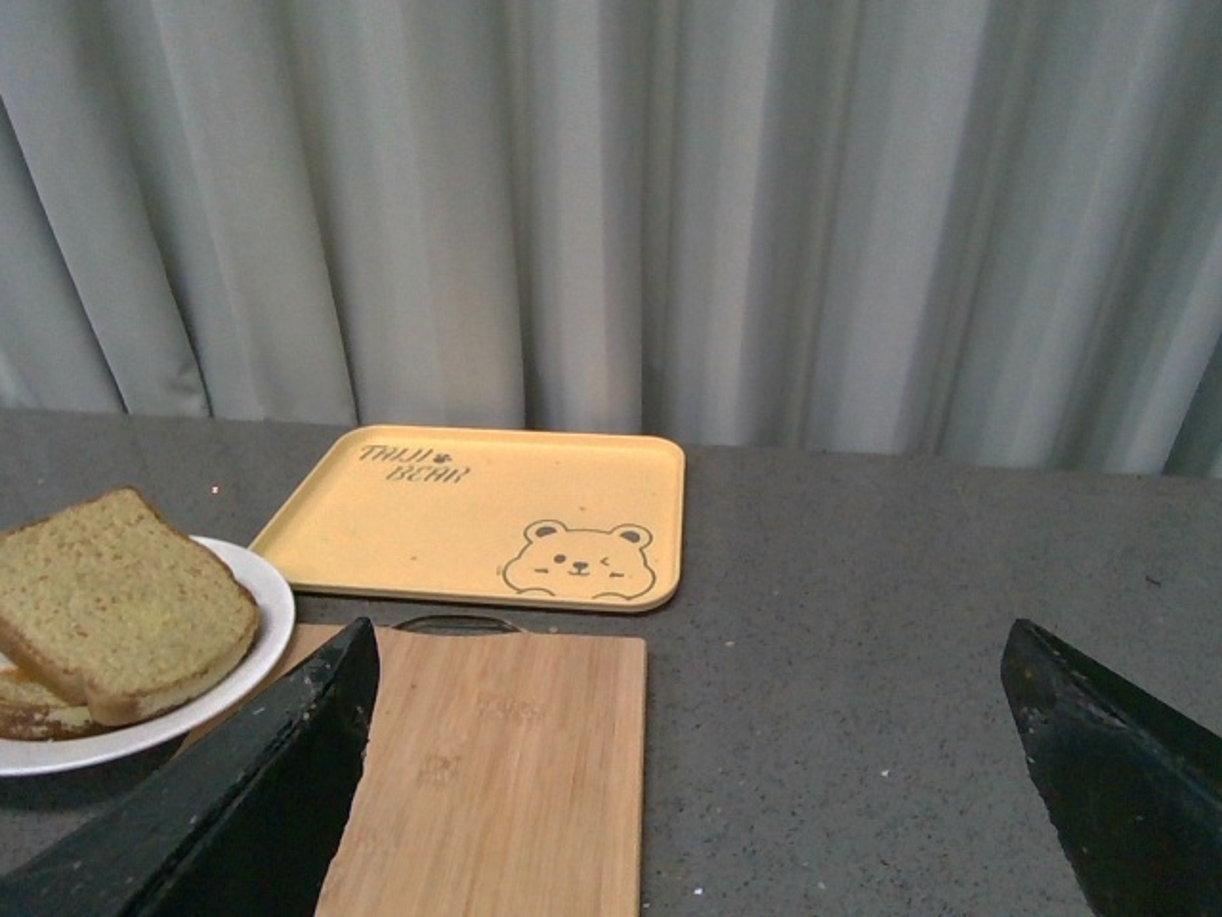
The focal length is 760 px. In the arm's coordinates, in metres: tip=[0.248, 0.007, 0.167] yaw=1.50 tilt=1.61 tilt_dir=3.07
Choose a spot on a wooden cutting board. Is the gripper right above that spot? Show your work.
Wooden cutting board: at (499, 793)
Going straight down, the gripper lands: below the image
Offset right in the image ~ -0.070 m
Offset up in the image ~ 0.172 m
Image right, in the arm's axes = (cos(yaw), sin(yaw)) = (cos(1.50), sin(1.50)) = (0.071, 0.997)
Image up, in the arm's axes = (-sin(yaw), cos(yaw)) = (-0.997, 0.071)
Move = offset right * image right + offset up * image up = -0.070 * (0.071, 0.997) + 0.172 * (-0.997, 0.071) = (-0.176, -0.058) m
New position = tip + move = (0.248, 0.007) + (-0.176, -0.058) = (0.072, -0.051) m
Length of the move = sqrt((-0.176)**2 + (-0.058)**2) = 0.185 m
Lined up (within 0.02 m)? 0.185 >= 0.02, so no
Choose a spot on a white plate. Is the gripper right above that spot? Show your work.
White plate: at (23, 759)
Going straight down, the gripper lands: below the image
Offset right in the image ~ -0.300 m
Offset up in the image ~ 0.177 m
Image right, in the arm's axes = (cos(yaw), sin(yaw)) = (cos(1.50), sin(1.50)) = (0.071, 0.997)
Image up, in the arm's axes = (-sin(yaw), cos(yaw)) = (-0.997, 0.071)
Move = offset right * image right + offset up * image up = -0.300 * (0.071, 0.997) + 0.177 * (-0.997, 0.071) = (-0.198, -0.287) m
New position = tip + move = (0.248, 0.007) + (-0.198, -0.287) = (0.050, -0.280) m
Length of the move = sqrt((-0.198)**2 + (-0.287)**2) = 0.349 m
Lined up (within 0.02 m)? 0.349 >= 0.02, so no
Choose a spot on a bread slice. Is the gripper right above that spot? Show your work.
Bread slice: at (125, 616)
Going straight down, the gripper lands: below the image
Offset right in the image ~ -0.280 m
Offset up in the image ~ 0.246 m
Image right, in the arm's axes = (cos(yaw), sin(yaw)) = (cos(1.50), sin(1.50)) = (0.071, 0.997)
Image up, in the arm's axes = (-sin(yaw), cos(yaw)) = (-0.997, 0.071)
Move = offset right * image right + offset up * image up = -0.280 * (0.071, 0.997) + 0.246 * (-0.997, 0.071) = (-0.265, -0.262) m
New position = tip + move = (0.248, 0.007) + (-0.265, -0.262) = (-0.017, -0.255) m
Length of the move = sqrt((-0.265)**2 + (-0.262)**2) = 0.373 m
Lined up (within 0.02 m)? 0.373 >= 0.02, so no
